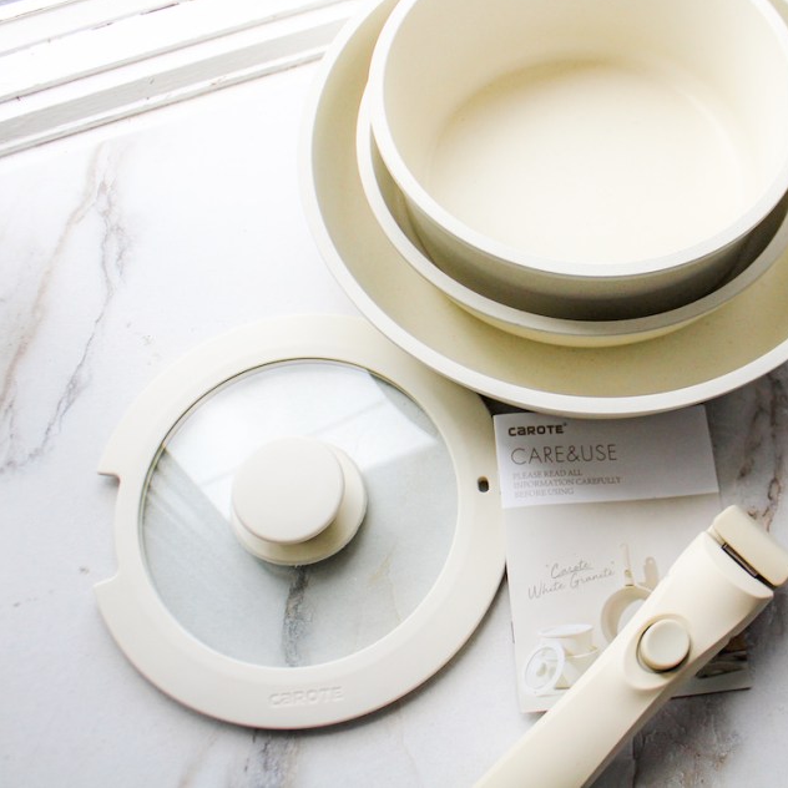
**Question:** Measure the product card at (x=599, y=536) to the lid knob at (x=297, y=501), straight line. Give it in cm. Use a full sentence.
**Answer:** Going straight from the product card at (x=599, y=536) to the lid knob at (x=297, y=501) covers 14.5cm.

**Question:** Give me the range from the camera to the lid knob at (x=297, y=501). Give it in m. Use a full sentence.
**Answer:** The lid knob at (x=297, y=501) is at a depth of 0.572m.

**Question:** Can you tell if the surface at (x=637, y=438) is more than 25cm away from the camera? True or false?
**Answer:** True.

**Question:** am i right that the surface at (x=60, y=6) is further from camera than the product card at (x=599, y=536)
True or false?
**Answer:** True.

